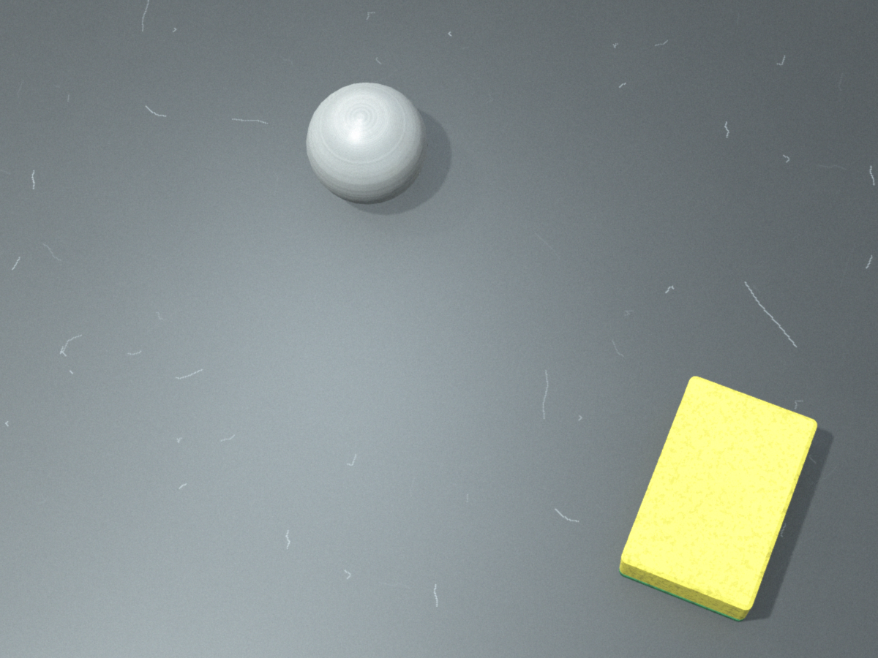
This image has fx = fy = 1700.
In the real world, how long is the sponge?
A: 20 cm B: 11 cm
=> B
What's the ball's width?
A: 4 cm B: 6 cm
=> B
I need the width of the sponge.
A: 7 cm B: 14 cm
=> A
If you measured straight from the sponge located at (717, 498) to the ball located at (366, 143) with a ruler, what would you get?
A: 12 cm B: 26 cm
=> B
